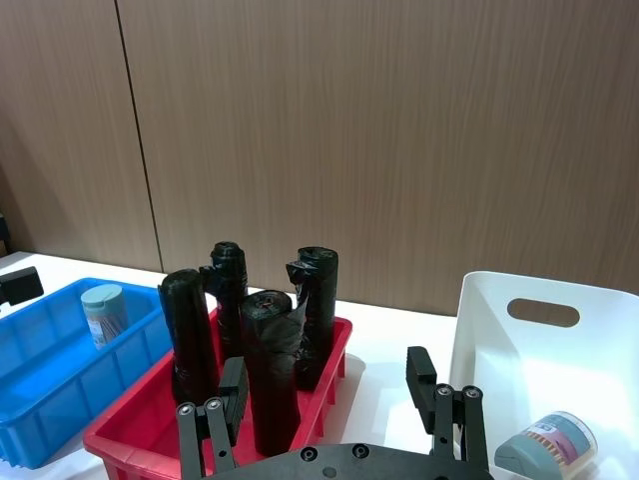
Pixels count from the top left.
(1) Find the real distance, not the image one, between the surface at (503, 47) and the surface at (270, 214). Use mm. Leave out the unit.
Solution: 399
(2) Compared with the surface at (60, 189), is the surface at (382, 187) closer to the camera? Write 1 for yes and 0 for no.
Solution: 1
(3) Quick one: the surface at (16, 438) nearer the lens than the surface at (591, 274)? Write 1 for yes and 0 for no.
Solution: 1
